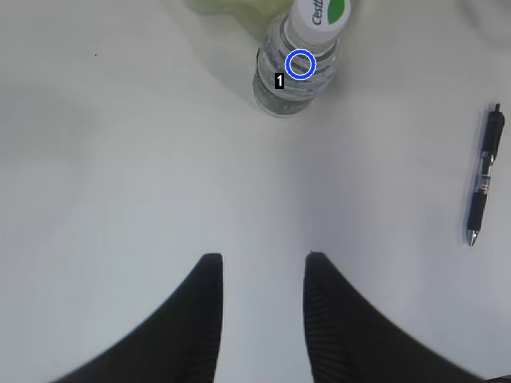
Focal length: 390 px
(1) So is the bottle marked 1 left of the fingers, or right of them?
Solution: Right for the bottle marked 1.
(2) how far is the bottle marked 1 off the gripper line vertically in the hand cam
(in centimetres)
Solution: Moving 5.3 cm up aligns it.
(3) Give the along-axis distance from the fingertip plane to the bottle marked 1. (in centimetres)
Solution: 17.4 cm.
